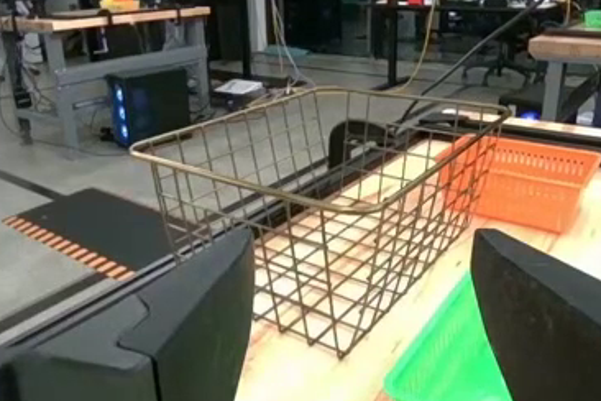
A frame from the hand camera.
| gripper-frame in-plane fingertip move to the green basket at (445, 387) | right: 64 millimeters / down: 179 millimeters |
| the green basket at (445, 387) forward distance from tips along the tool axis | 154 millimeters |
